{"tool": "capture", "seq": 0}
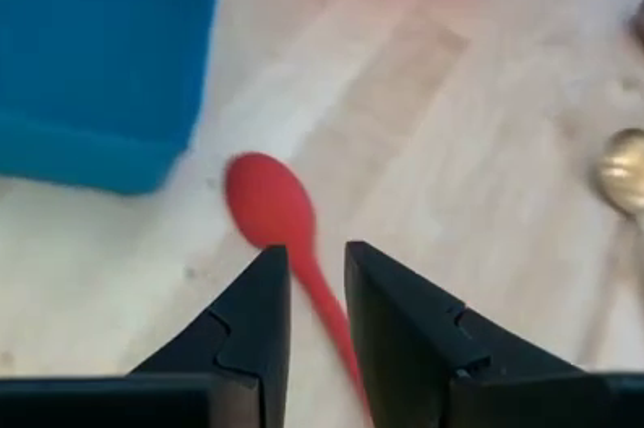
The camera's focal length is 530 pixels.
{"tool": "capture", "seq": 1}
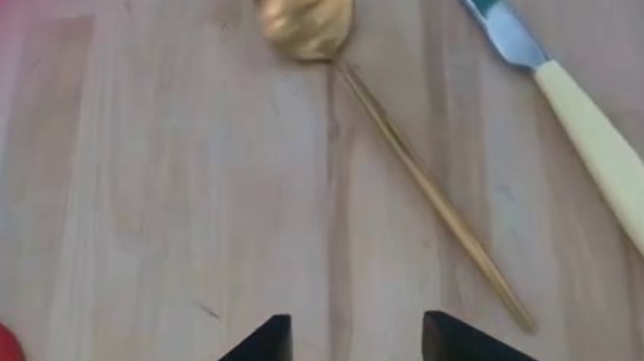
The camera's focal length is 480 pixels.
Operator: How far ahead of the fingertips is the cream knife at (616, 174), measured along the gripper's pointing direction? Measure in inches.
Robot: 3.2
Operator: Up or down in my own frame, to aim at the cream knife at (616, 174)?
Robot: up
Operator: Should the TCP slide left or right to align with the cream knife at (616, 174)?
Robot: right
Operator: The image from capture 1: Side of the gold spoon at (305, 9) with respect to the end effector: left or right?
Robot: left
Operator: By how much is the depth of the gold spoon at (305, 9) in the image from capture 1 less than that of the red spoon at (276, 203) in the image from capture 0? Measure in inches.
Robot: 1.8
